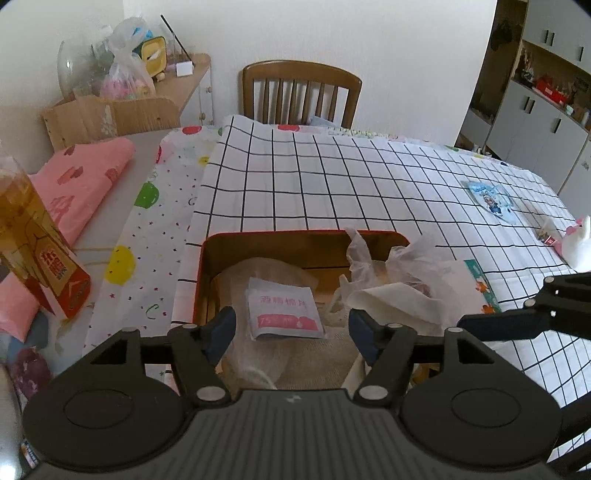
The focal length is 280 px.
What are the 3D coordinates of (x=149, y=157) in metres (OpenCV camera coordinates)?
(-0.241, -0.149, 0.402)

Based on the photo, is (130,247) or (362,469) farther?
(130,247)

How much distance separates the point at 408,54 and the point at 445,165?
0.82 metres

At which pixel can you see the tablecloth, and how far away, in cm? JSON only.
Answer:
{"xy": [369, 177], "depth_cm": 40.9}

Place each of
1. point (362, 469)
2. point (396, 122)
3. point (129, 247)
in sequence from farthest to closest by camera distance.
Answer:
point (396, 122) → point (129, 247) → point (362, 469)

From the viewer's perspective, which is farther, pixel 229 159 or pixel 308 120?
pixel 308 120

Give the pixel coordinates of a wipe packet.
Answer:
[283,307]

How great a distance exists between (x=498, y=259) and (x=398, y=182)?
0.20m

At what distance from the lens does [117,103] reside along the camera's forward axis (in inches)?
16.34

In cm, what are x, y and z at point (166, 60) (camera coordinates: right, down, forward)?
(-41.8, -61.2, 68.6)

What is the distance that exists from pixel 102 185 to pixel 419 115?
134.0 centimetres

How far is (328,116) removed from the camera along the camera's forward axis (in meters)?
1.01

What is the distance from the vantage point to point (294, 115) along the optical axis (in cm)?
104.2

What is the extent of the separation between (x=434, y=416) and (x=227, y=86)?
1181 mm

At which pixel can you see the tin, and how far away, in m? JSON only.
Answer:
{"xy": [201, 259], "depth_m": 0.202}

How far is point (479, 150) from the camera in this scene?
2167 millimetres

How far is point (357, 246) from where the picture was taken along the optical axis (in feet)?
0.66

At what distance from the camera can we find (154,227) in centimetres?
30.3

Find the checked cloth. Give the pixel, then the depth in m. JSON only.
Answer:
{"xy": [332, 177], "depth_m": 0.396}

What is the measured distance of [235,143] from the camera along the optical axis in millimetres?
406

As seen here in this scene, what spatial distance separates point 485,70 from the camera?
6.567 feet
